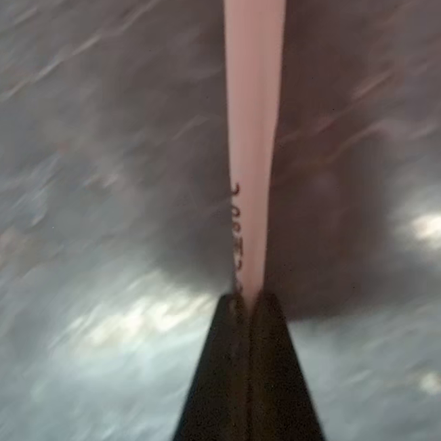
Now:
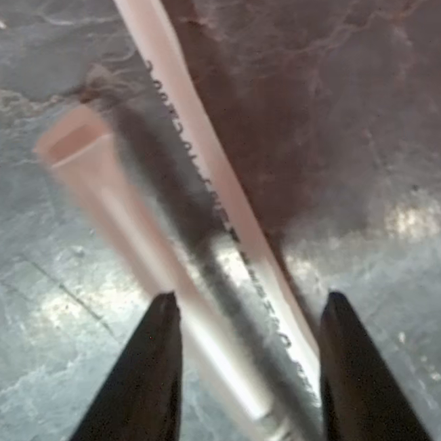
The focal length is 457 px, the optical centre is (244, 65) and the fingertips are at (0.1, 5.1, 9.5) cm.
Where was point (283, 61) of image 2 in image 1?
[200, 217]
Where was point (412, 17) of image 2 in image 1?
[337, 164]
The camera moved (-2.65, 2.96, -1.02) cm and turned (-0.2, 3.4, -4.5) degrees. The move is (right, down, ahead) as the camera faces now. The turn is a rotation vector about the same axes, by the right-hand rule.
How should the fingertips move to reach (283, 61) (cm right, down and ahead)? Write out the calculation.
Same point in image 1: (200, 217)
Lens distortion: small
Without the rotation = (200, 217) rotated by (0.2, -3.4, 4.5) degrees = (161, 211)
Disparity in y = 211 - 61 = 150 px
Pixels from centre = 211 - 65 = 146 px
Depth = (focal length * move down - pixels from centre * move ahead) / disparity = (457 * 2.96 - 146 * (-1.02)) / 150 = (1352.72 - (-148.92)) / 150 = 1501.64 / 150 = 10.0 cm
Right of the camera = (x - centre x) * depth / focal length = (283 - 244) * 10.0 / 457 = 0.9 cm
Down from the camera = (y - centre y) * depth / focal length = (61 - 65) * 10.0 / 457 = -0.1 cm
From the fingertips = (right, down, depth) - fingertips = (0.9, -0.1, 10.0) - (0.1, 5.1, 9.5) = (0.8, -5.2, 0.5) cm
Would closing now pinch that exact spot? no
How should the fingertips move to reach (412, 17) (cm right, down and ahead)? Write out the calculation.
Same point in image 1: (337, 164)
Lens distortion: small
Without the rotation = (337, 164) rotated by (0.2, -3.4, 4.5) degrees = (301, 167)
Disparity in y = 167 - 17 = 150 px
Pixels from centre = 167 - 65 = 102 px
Depth = (focal length * move down - pixels from centre * move ahead) / disparity = (457 * 2.96 - 102 * (-1.02)) / 150 = (1352.72 - (-104.04)) / 150 = 1456.76 / 150 = 9.7 cm
Right of the camera = (x - centre x) * depth / focal length = (412 - 244) * 9.7 / 457 = 3.6 cm
Down from the camera = (y - centre y) * depth / focal length = (17 - 65) * 9.7 / 457 = -1.0 cm
From the fingertips = (right, down, depth) - fingertips = (3.6, -1.0, 9.7) - (0.1, 5.1, 9.5) = (3.5, -6.1, 0.2) cm
Would closing now pinch that exact spot? no
